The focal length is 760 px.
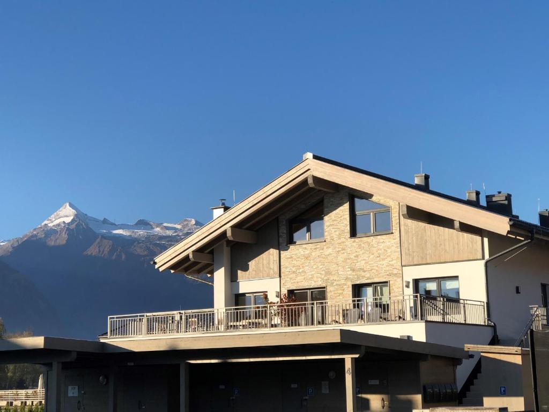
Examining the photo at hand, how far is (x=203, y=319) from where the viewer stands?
24047mm

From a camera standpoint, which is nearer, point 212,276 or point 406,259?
point 406,259

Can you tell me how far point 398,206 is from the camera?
78.6 ft

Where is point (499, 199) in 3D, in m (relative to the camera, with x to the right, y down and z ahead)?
(9.05, -0.27, 30.53)

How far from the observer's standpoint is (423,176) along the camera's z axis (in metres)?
29.8

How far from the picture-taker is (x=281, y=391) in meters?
21.4

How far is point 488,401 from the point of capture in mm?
19844

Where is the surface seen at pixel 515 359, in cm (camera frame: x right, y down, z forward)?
(614, 390, 1939)

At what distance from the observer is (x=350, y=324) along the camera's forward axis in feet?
70.6

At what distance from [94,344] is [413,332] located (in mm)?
8292

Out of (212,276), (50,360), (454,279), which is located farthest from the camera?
(212,276)

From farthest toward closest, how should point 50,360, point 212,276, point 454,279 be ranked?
point 212,276 → point 454,279 → point 50,360

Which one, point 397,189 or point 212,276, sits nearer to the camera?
point 397,189

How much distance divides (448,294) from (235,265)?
25.3 feet

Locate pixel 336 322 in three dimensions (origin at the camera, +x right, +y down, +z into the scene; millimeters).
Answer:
(1830, 3417, 22297)

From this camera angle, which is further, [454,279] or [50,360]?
[454,279]

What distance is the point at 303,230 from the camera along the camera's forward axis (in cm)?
2603

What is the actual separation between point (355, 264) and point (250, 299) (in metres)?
4.11

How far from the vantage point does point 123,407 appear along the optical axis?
2281 cm

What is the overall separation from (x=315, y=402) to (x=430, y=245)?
5.99 meters

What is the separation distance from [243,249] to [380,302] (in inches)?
248

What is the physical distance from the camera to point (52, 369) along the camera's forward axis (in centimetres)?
1889

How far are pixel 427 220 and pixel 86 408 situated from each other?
11.8 m
